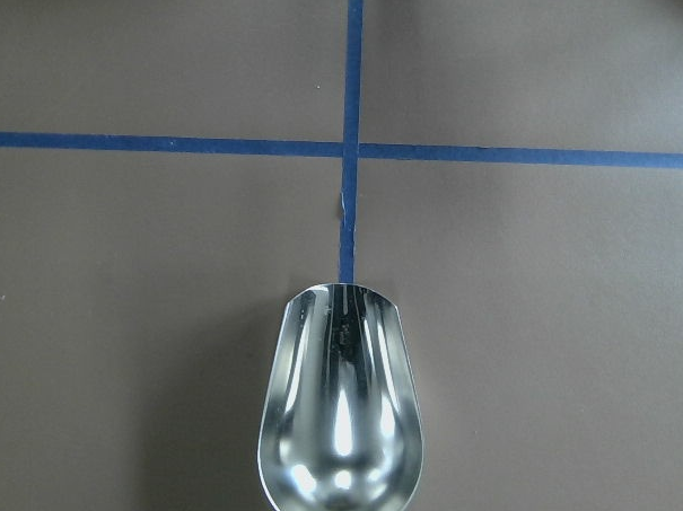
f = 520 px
> From the camera, how far is point (86, 325)?
Its depth is about 34.5cm.
> Compute the depth of point (245, 441) in camera coordinates.
I'd estimate 34.3cm.
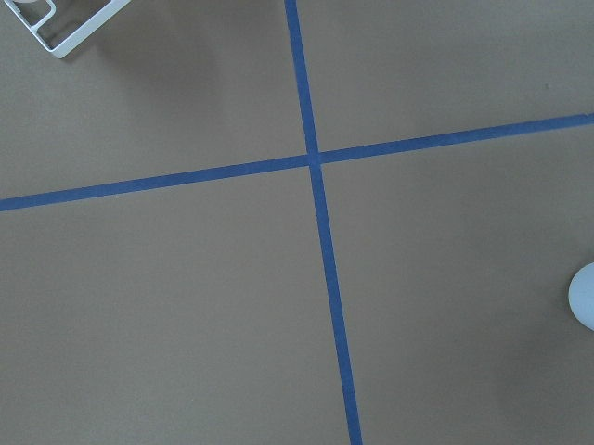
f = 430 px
> From the camera, how far is point (118, 40)?
Its depth is about 37.4cm.
> Compute the depth of point (11, 244) in camera coordinates.
I'd estimate 37.1cm.
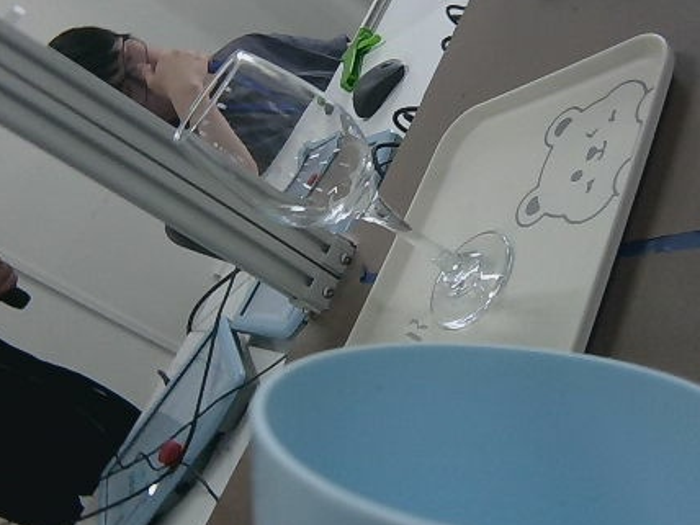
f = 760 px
> From the camera, how far is point (146, 457)?
Its depth is about 101.4cm.
> Compute the depth of point (535, 54) in camera coordinates.
I'd estimate 58.2cm.
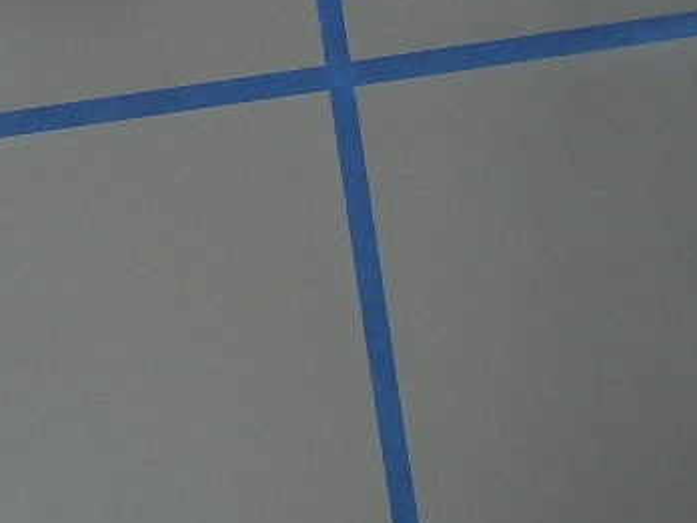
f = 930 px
> From the camera, how far is point (99, 495)?
Its depth is about 36.6cm.
> Compute the depth of point (571, 21) in camera coordinates.
I'd estimate 36.8cm.
